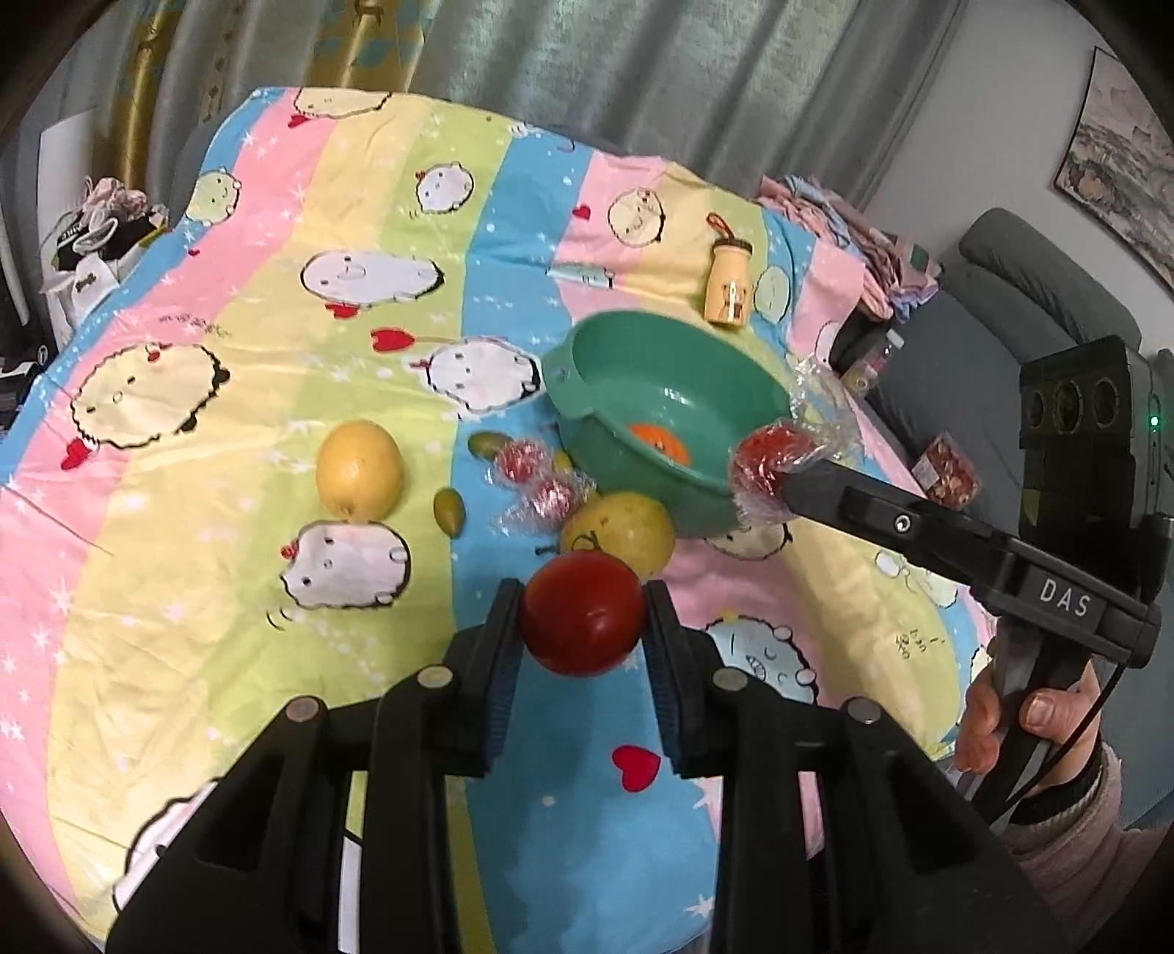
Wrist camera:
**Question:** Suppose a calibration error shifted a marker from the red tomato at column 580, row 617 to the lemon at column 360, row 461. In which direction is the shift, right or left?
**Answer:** left

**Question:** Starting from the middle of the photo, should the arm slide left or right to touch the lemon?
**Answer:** left

